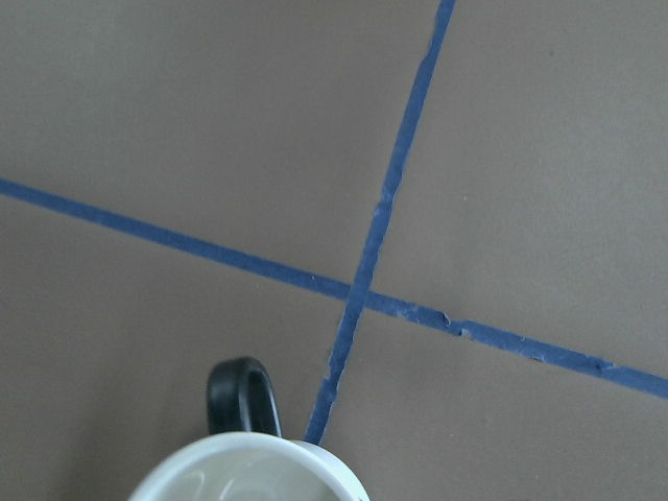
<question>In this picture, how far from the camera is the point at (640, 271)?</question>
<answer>Maybe 0.256 metres.</answer>
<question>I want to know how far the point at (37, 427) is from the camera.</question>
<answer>I'd estimate 0.260 metres.</answer>
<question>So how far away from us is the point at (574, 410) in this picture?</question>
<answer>0.237 metres.</answer>
